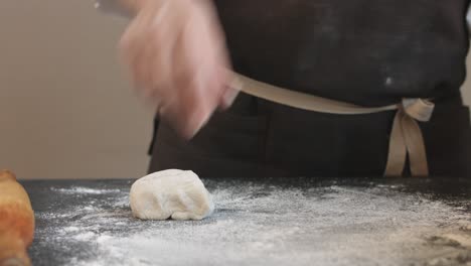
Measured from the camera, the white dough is 1.2 meters away.
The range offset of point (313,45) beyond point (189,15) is 0.3 meters.
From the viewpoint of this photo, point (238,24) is 1.4 meters away.
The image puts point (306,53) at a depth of 1.4 meters.
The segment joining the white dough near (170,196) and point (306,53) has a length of 0.3 meters.
